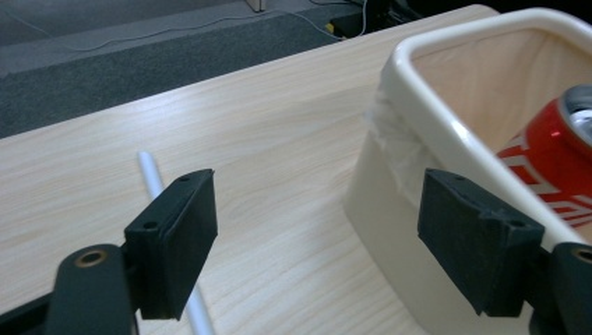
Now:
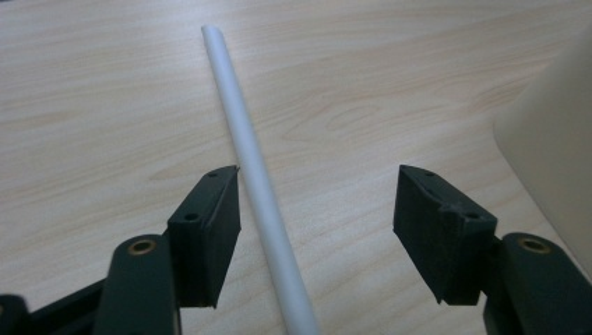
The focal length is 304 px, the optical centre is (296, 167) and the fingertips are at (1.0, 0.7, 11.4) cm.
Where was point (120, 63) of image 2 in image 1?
[77, 186]
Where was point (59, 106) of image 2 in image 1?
[31, 227]
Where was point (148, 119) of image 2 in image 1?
[100, 228]
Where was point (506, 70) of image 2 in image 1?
[353, 156]
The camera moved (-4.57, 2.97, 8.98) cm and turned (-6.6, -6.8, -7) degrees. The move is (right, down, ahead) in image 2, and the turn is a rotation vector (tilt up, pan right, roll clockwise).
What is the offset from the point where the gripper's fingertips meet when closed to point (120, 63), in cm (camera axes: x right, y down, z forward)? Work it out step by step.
Same point in image 1: (77, 186)
Lens distortion: small
With the camera's turn undone = (77, 186) rotated by (6.6, 6.8, 7) degrees = (128, 128)
Shift in y = 128 - 63 = 65 px
Pixels from centre = 128 - 167 = -39 px
Depth = (focal length × move down - pixels from centre × move ahead) / shift = (304 × 2.97 - (-39) × 8.98) / 65 = (902.88 - (-350.22)) / 65 = 1253.1 / 65 = 19.3 cm
Right of the camera ≈ -11.3 cm
Down from the camera ≈ -6.7 cm
Offset = (right, down, depth) - fingertips = (-11.3, -6.7, 19.3) - (1.0, 0.7, 11.4) = (-12.3, -7.4, 7.9) cm
Would the fingertips close on that exact spot? no
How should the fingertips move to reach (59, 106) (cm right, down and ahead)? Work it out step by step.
Same point in image 1: (31, 227)
Lens distortion: small
With the camera's turn undone = (31, 227) rotated by (6.6, 6.8, 7) degrees = (88, 160)
Shift in y = 160 - 106 = 54 px
Pixels from centre = 160 - 167 = -7 px
Depth = (focal length × move down - pixels from centre × move ahead) / shift = (304 × 2.97 - (-7) × 8.98) / 54 = (902.88 - (-62.86)) / 54 = 965.74 / 54 = 17.9 cm
Right of the camera = (x - centre x) × depth / focal length = (59 - 296) × 17.9 / 304 = -14.0 cm
Down from the camera = (y - centre y) × depth / focal length = (106 - 167) × 17.9 / 304 = -3.6 cm
Offset = (right, down, depth) - fingertips = (-14.0, -3.6, 17.9) - (1.0, 0.7, 11.4) = (-15.0, -4.3, 6.5) cm
Would the fingertips close on that exact spot? no
